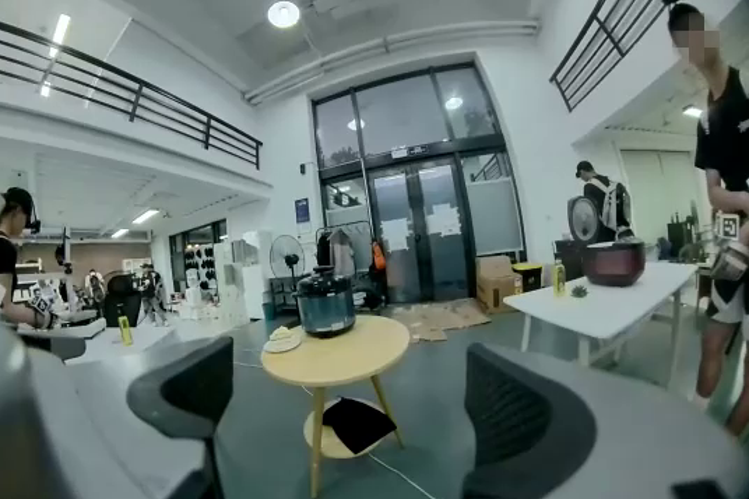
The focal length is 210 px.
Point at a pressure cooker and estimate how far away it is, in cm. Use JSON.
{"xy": [326, 304], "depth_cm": 83.3}
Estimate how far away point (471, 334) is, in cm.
199.7
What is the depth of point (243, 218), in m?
4.364
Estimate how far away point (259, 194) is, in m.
3.839
